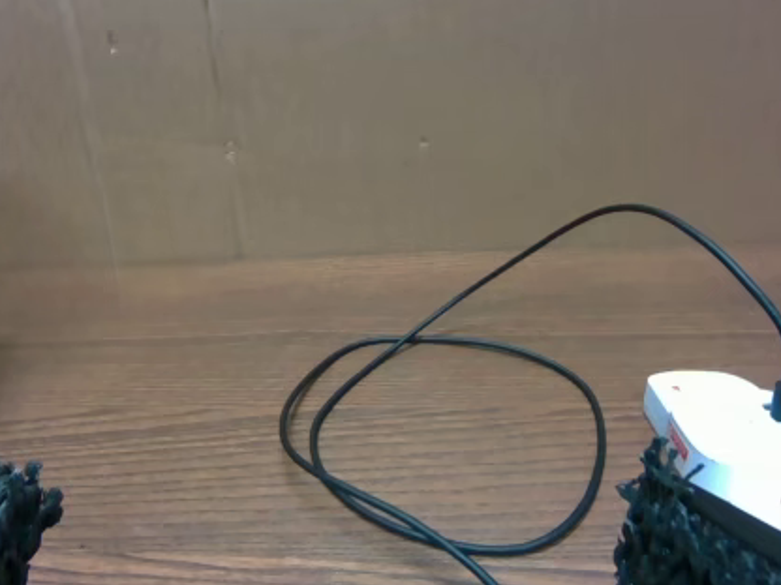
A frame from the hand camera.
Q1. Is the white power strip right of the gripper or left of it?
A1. right

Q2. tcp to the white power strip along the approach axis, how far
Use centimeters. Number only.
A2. 13.9

